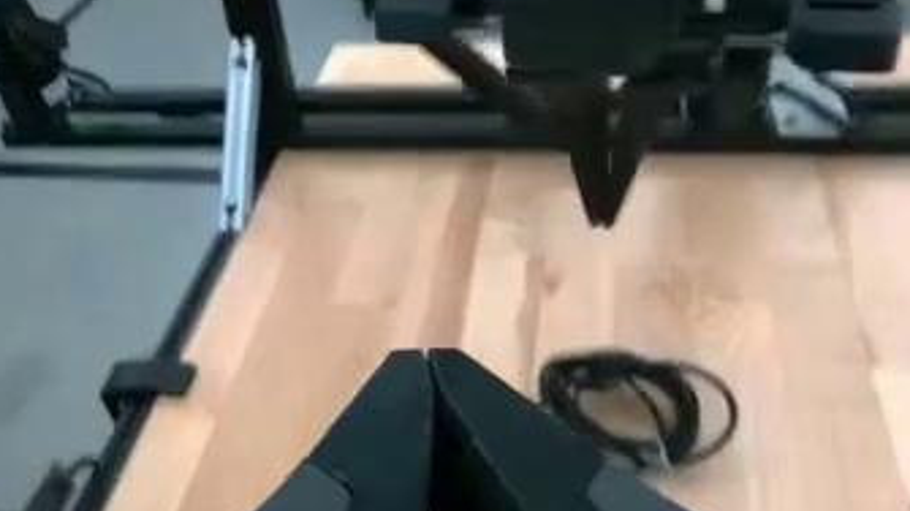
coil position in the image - (637, 406)
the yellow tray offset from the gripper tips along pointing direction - Yellow tray not found.
